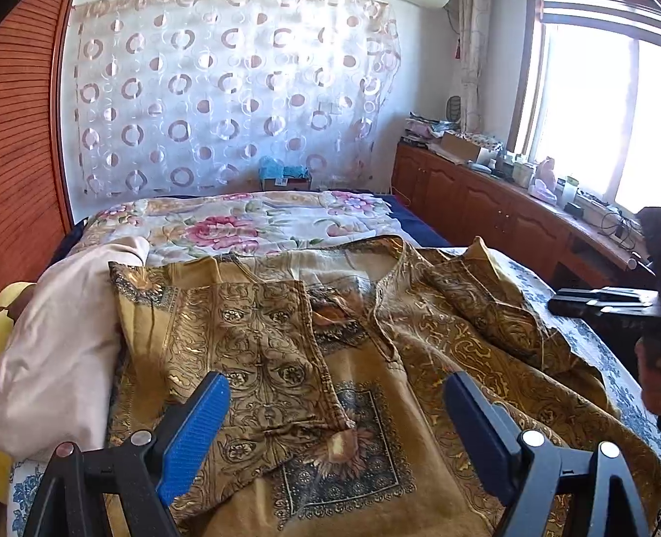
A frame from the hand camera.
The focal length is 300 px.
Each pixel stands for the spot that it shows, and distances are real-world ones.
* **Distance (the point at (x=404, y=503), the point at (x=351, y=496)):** 3 centimeters.
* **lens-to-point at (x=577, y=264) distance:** 96 centimeters.
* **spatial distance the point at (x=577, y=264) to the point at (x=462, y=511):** 128 centimeters.
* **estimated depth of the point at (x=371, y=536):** 11 centimeters.
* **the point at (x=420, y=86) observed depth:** 186 centimeters.
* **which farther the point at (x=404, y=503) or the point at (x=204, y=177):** The point at (x=204, y=177).
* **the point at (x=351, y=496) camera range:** 14 centimeters.
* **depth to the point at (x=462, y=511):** 13 centimeters.
